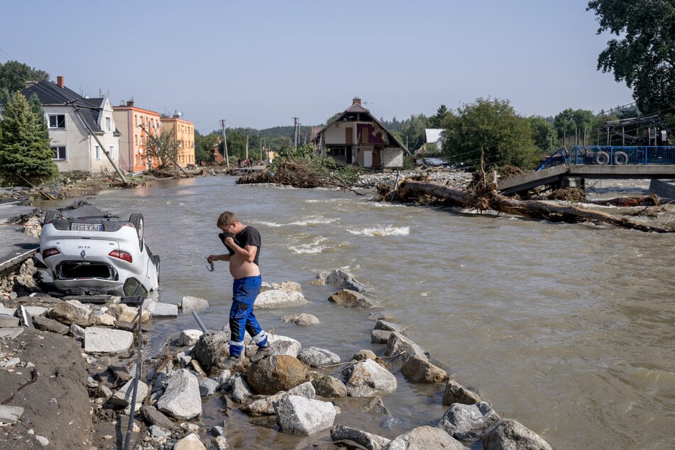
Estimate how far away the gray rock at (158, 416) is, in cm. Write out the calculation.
Edge pixels: (141, 406), (172, 429)
Real size ≈ 33.3 cm
Size in pixels = √((172 - 141)² + (429 - 406)²) = 39 px
Focal length ≈ 600 px
Depth = focal length · real size / size in pixels = 600 · 33.3 / 39 = 512.3 cm
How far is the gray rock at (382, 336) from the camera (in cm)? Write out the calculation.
Edge pixels: (370, 332), (392, 332)
Real size ≈ 29.3 cm
Size in pixels = 392 - 370 = 22 px
Depth = focal length · real size / size in pixels = 600 · 29.3 / 22 = 799.1 cm
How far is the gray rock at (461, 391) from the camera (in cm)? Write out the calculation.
Edge pixels: (442, 399), (481, 399)
Real size ≈ 39.6 cm
Size in pixels = 481 - 442 = 39 px
Depth = focal length · real size / size in pixels = 600 · 39.6 / 39 = 609.2 cm
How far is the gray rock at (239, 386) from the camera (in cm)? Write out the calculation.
Edge pixels: (238, 373), (238, 403)
Real size ≈ 29.7 cm
Size in pixels = 403 - 373 = 30 px
Depth = focal length · real size / size in pixels = 600 · 29.7 / 30 = 594.0 cm
